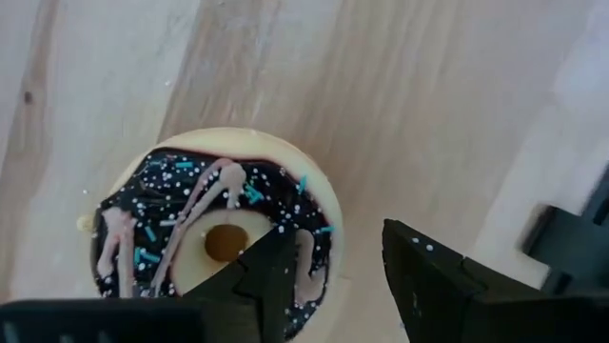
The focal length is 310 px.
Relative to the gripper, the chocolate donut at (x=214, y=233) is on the left.
